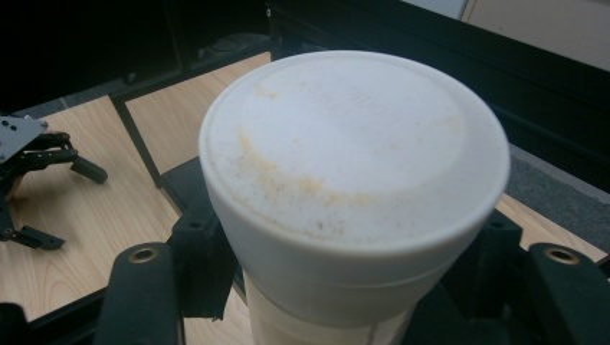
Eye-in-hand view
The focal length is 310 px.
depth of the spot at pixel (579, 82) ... 0.172 metres.
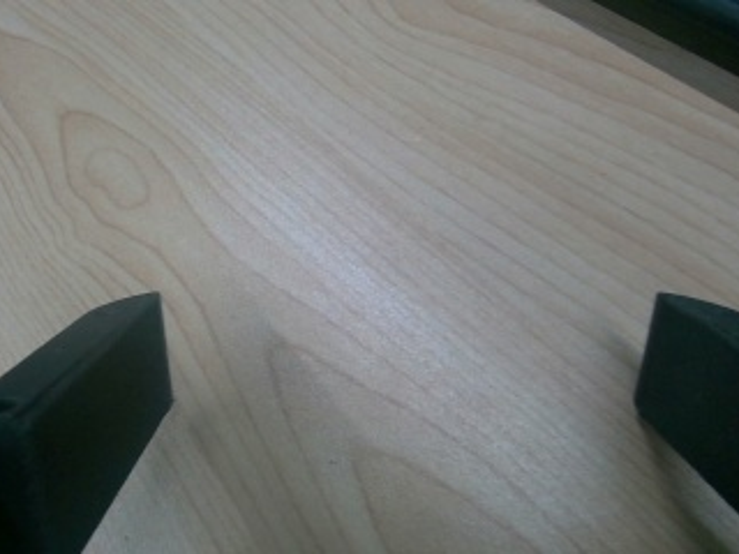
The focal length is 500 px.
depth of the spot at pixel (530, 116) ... 0.161 metres.
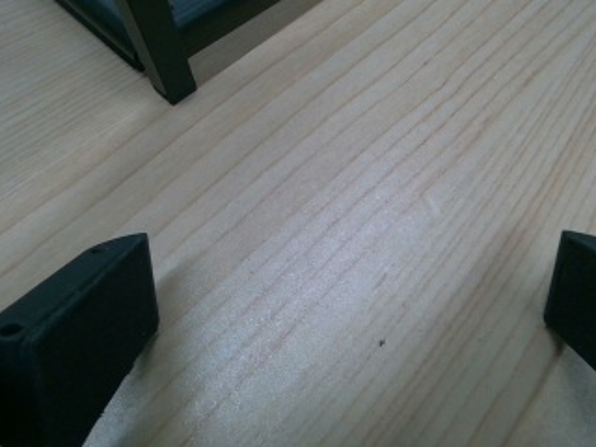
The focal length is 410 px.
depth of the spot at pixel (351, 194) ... 0.101 metres.
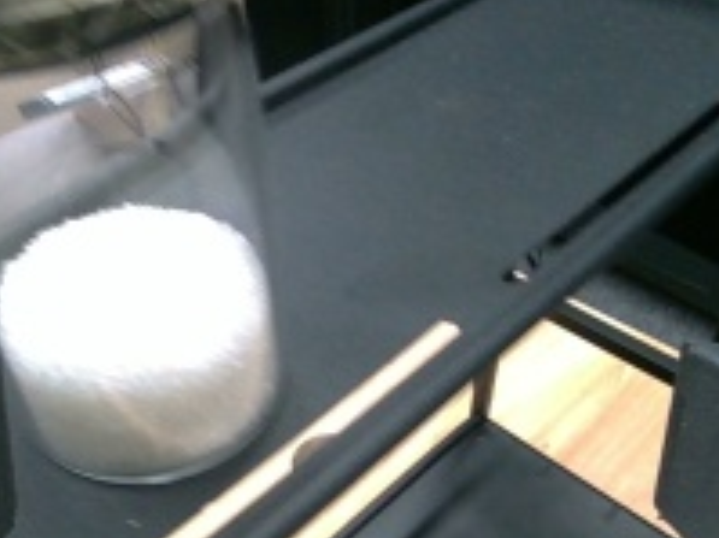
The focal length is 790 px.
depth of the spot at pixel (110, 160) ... 0.193 metres.
